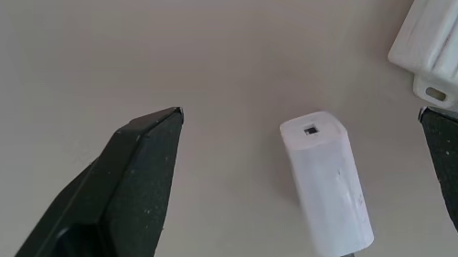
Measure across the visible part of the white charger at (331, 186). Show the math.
True span ≈ 2.5 cm
Endpoints: (299, 196), (359, 179)
Apparent span = √((359 - 299)² + (196 - 179)²) = 62 px
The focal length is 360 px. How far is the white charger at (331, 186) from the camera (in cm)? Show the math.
Distance from the camera = focal length · true span / apparent span = 360 · 2.5 / 62 = 14.5 cm
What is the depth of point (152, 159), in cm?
7.9
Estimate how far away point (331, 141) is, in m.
0.137
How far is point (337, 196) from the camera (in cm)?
14.3
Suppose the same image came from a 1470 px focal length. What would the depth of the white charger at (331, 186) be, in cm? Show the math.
Distance from the camera = focal length · true span / apparent span = 1470 · 2.5 / 62 = 59.3 cm
